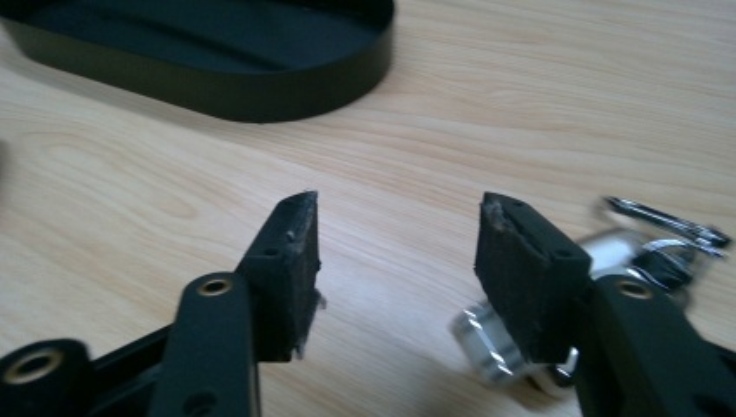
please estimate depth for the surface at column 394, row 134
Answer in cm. roughly 20.2 cm
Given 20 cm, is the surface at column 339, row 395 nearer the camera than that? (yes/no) yes
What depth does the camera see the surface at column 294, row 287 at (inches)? roughly 2.9 in
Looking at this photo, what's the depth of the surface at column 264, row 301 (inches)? roughly 2.9 in
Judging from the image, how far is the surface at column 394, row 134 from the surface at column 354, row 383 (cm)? roughly 12.7 cm
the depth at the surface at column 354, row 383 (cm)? roughly 12.1 cm
